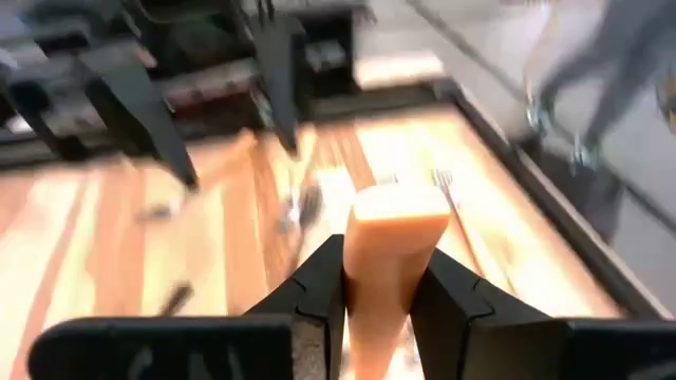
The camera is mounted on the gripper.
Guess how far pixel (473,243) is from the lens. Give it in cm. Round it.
41 cm

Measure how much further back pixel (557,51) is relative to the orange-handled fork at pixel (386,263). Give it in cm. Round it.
243 cm

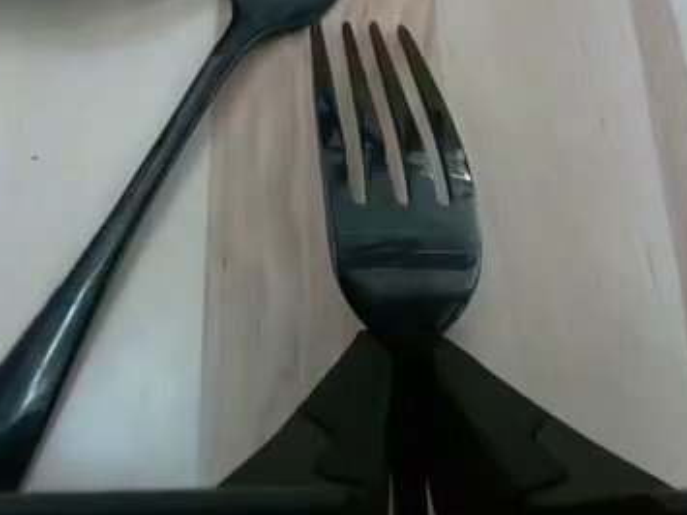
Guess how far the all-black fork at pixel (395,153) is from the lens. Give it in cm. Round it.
10 cm

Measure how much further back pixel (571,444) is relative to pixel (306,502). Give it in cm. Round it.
3 cm

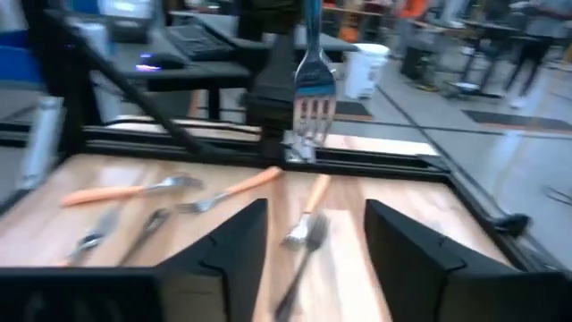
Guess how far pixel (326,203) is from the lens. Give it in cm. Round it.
50 cm

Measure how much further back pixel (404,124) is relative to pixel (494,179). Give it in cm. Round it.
73 cm

